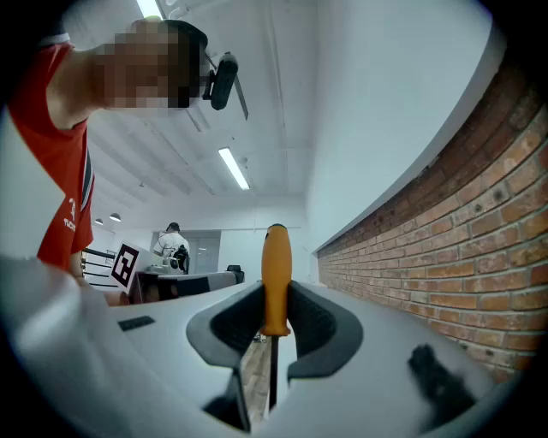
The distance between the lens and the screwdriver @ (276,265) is 0.10 meters.
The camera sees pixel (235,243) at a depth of 3.37 meters.
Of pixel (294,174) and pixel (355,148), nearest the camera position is pixel (355,148).
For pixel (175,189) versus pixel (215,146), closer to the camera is pixel (215,146).
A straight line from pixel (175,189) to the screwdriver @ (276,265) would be 5.10 meters long.
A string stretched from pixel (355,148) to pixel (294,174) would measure 2.38 meters.
